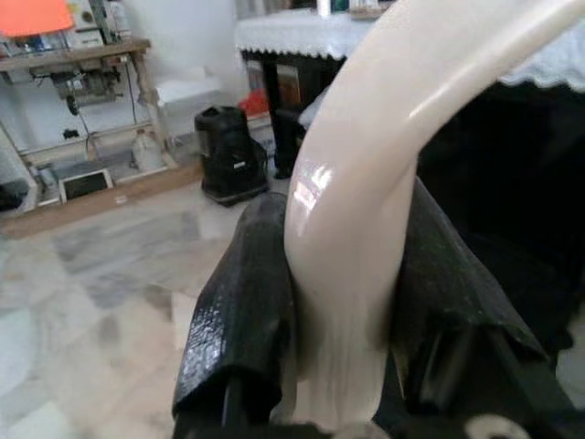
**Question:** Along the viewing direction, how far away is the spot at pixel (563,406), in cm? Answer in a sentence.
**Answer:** The camera sees the spot at pixel (563,406) at a depth of 6.9 cm.

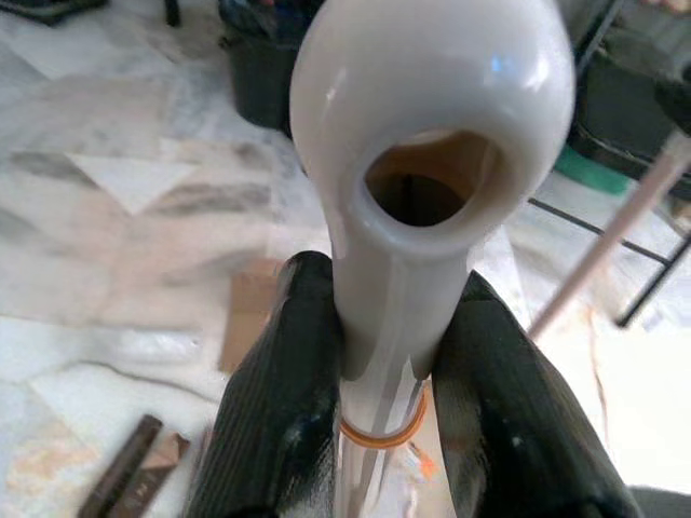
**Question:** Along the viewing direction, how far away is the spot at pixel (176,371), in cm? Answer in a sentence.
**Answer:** The camera sees the spot at pixel (176,371) at a depth of 78.8 cm.

